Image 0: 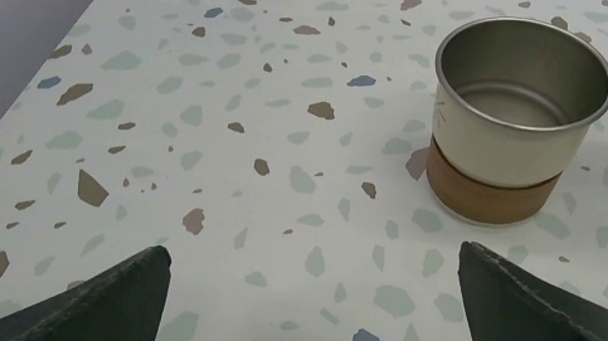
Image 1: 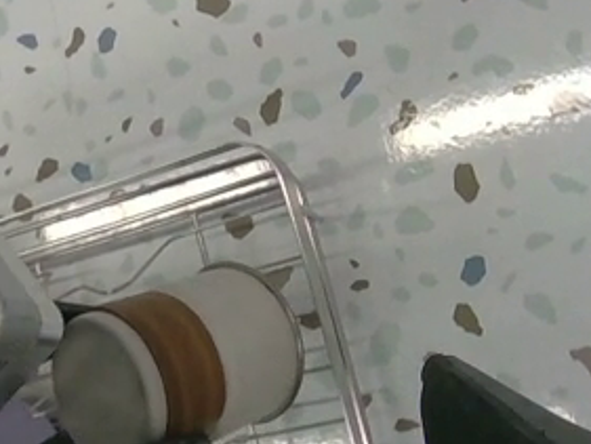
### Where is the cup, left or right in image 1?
left

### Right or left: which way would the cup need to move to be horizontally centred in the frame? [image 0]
left

